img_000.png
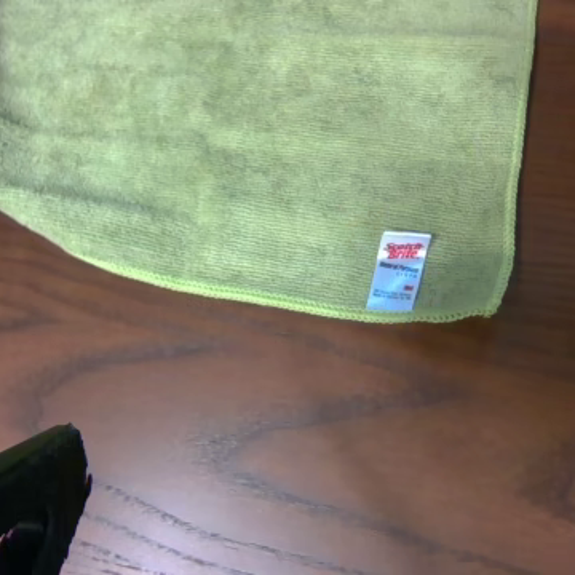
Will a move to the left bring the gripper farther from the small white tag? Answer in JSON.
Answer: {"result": true}
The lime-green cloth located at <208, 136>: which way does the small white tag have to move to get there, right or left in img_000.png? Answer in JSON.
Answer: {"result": "left"}
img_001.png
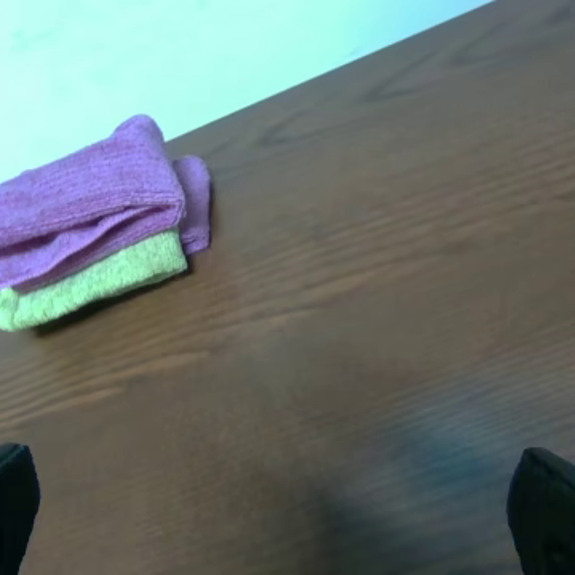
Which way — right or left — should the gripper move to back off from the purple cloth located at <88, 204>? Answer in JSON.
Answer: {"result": "right"}
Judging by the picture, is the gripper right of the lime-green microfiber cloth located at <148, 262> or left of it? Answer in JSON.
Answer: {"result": "right"}
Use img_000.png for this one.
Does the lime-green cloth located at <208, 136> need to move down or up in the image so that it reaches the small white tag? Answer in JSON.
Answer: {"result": "down"}
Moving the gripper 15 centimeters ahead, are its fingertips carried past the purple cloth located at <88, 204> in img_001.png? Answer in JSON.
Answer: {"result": false}
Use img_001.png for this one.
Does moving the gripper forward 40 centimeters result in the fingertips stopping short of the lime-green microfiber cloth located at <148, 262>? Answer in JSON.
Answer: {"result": false}
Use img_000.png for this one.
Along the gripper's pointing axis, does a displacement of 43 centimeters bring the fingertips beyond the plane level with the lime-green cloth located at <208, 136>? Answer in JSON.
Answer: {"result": true}
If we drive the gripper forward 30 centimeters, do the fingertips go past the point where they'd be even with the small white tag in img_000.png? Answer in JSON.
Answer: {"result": true}
